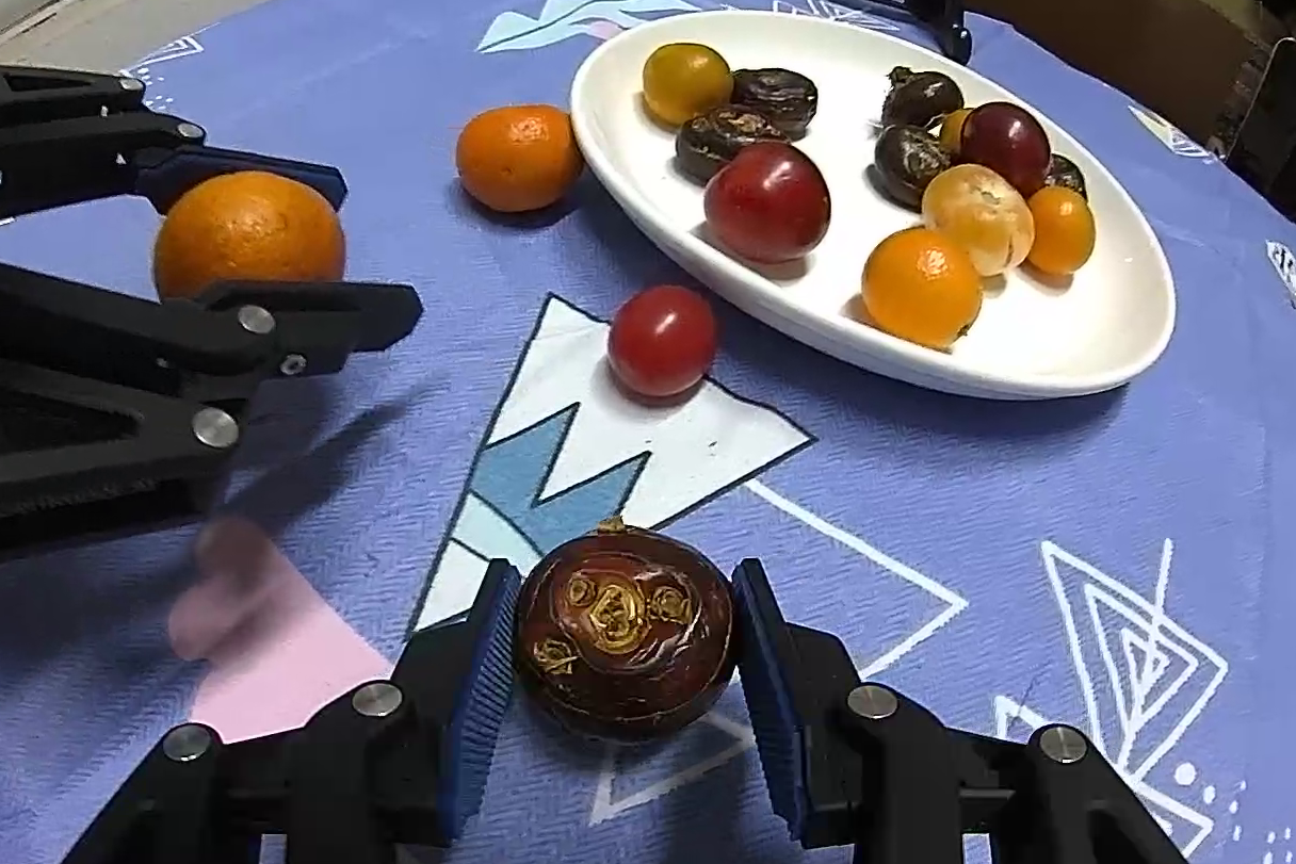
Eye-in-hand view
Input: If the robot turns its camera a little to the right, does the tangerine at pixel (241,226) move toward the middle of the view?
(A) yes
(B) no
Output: B
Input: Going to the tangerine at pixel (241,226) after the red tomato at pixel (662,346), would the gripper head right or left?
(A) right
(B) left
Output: B
